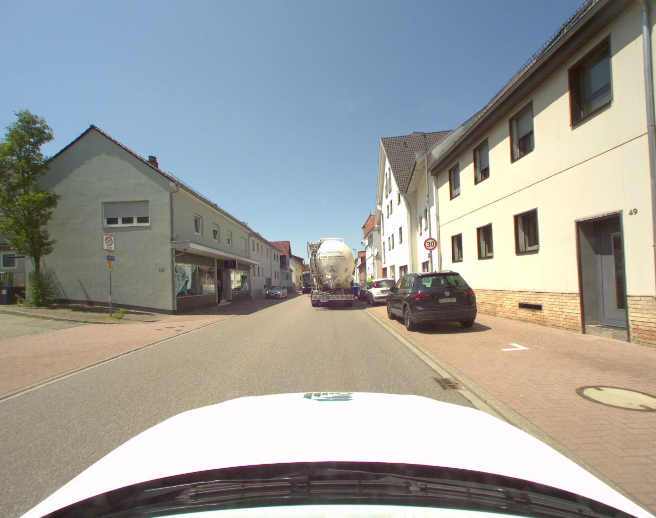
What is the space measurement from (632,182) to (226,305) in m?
21.5

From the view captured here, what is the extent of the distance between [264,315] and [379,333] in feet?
25.5

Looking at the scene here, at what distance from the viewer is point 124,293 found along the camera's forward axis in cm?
1512

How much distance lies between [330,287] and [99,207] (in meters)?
12.4

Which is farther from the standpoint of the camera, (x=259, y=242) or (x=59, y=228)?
(x=259, y=242)

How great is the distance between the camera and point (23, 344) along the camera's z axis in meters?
7.72

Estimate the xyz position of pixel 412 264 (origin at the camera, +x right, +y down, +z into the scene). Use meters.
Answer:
(5.59, 0.40, 20.33)

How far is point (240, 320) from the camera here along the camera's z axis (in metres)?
13.1

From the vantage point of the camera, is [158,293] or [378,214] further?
[378,214]

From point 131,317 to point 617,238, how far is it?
16194 millimetres

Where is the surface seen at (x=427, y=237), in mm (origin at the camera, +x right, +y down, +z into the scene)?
(5426, -1107, 16728)

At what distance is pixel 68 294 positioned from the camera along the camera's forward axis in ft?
49.7

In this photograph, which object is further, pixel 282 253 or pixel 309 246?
pixel 282 253

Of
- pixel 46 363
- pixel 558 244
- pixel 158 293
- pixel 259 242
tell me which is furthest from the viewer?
pixel 259 242

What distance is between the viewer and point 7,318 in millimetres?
10700

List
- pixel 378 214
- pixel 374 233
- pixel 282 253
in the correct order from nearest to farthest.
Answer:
pixel 378 214
pixel 374 233
pixel 282 253

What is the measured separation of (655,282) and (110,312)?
702 inches

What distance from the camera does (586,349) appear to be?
5.48m

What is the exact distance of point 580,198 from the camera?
6.88 meters

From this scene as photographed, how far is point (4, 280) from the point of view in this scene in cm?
1639

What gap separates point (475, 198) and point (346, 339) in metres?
7.45

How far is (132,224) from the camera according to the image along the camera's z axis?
15.5 metres

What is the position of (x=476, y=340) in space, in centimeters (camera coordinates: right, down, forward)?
(334, 182, 679)
